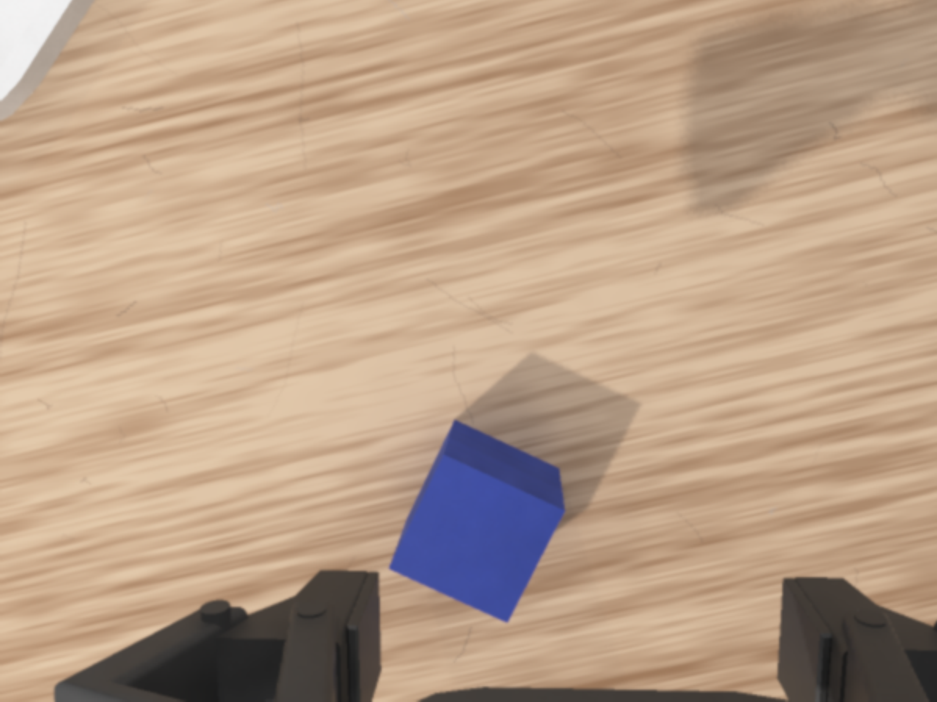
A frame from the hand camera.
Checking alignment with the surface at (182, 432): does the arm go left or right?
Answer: Left.
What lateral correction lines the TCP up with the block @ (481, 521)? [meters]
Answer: Left: 0.022 meters.
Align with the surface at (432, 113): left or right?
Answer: Left.
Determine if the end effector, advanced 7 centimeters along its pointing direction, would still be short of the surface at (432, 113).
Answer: Yes.
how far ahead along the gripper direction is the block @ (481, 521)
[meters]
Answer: 0.088 meters.
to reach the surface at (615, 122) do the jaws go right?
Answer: Yes.
